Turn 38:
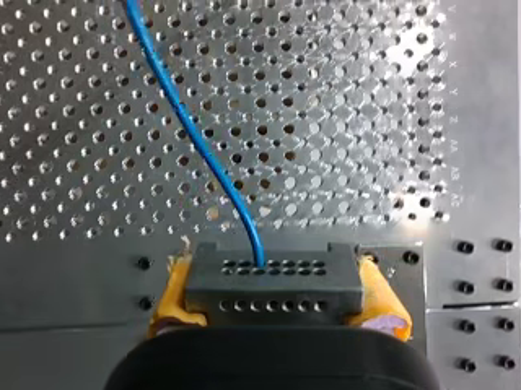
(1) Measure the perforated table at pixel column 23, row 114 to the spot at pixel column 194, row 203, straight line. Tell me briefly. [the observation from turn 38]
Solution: Somewhere around 0.140 meters.
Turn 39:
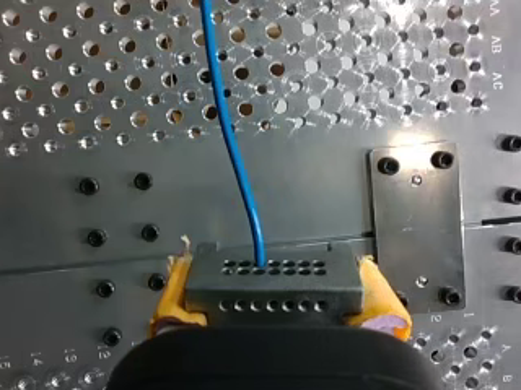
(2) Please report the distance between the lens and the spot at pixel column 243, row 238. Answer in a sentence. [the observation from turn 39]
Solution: Its depth is about 0.285 meters.
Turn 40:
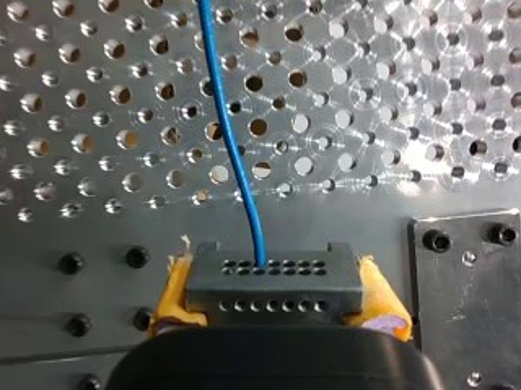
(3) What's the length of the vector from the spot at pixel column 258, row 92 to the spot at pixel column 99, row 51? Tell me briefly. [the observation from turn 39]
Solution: Approximately 0.089 meters.
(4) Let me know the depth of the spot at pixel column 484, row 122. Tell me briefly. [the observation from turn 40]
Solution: Estimated at 0.226 meters.
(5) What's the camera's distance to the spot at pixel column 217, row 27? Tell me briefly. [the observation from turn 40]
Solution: 0.221 meters from the camera.
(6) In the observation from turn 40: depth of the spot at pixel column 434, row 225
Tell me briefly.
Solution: Estimated at 0.227 meters.
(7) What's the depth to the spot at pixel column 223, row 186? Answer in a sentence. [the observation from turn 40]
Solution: That's 0.228 meters.
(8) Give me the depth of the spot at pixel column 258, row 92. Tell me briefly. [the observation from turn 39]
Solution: 0.276 meters from the camera.
